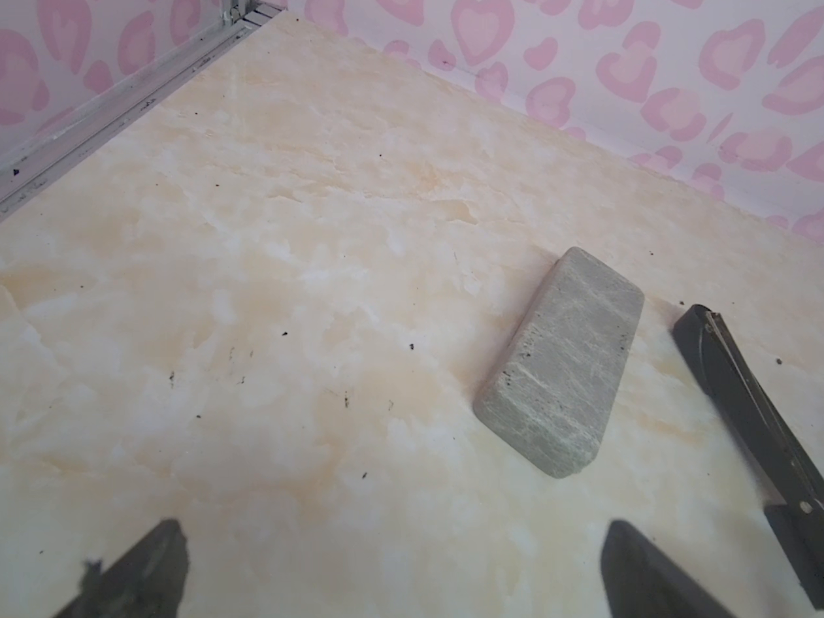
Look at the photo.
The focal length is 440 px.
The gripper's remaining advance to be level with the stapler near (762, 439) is 156 mm.
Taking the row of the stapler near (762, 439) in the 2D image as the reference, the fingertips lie below it.
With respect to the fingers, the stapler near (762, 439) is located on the right.
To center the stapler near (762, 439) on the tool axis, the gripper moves 252 mm to the right and 124 mm down.
